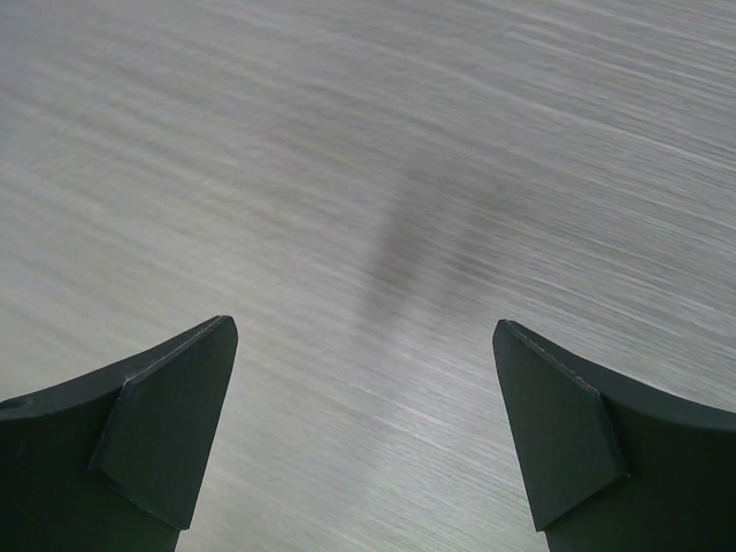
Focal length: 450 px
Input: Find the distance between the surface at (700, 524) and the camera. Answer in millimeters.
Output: 61
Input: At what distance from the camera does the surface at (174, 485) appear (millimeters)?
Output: 105
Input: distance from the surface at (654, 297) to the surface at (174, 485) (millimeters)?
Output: 259
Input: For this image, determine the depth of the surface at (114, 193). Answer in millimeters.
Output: 317
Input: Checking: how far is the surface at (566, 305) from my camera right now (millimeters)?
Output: 263
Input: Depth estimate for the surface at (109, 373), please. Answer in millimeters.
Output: 94
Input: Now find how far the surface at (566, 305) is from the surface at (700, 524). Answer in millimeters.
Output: 215
